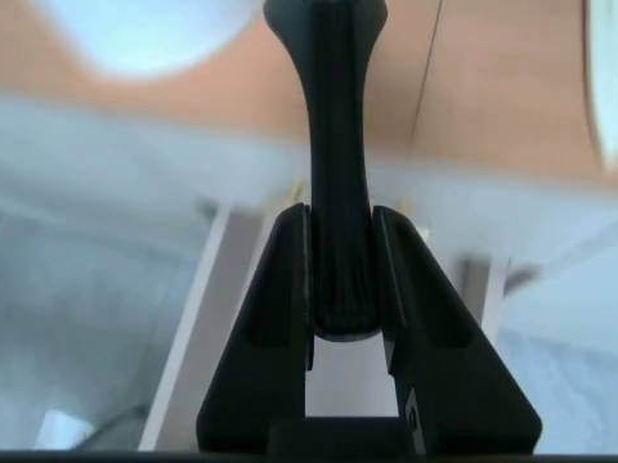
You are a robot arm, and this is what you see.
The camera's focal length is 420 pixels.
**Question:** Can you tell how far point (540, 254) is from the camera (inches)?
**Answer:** 13 inches

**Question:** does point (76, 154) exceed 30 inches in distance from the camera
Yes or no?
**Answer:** no

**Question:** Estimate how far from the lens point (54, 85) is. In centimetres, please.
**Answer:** 31 centimetres

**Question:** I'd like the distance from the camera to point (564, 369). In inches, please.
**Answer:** 35 inches

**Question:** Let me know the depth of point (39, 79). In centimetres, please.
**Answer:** 31 centimetres

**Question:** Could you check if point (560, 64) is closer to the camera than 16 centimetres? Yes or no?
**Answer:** no

